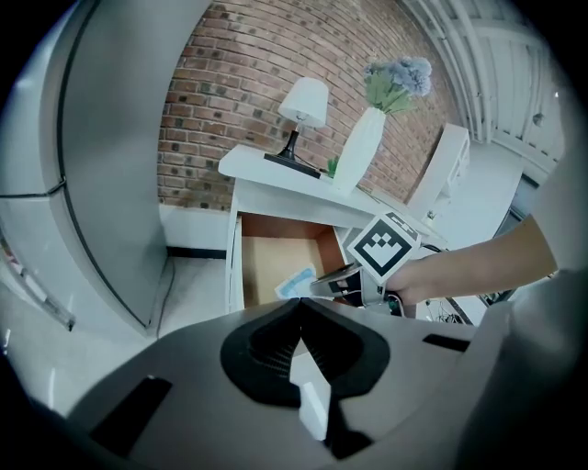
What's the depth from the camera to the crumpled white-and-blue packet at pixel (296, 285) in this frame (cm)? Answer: About 25.5 centimeters.
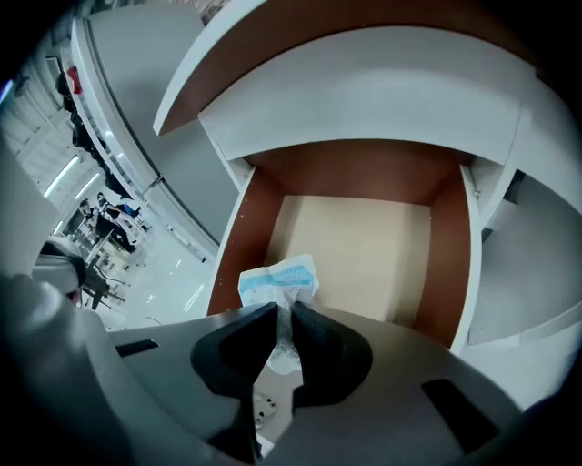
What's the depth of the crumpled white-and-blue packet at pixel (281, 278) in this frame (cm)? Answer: About 12.0 centimeters.
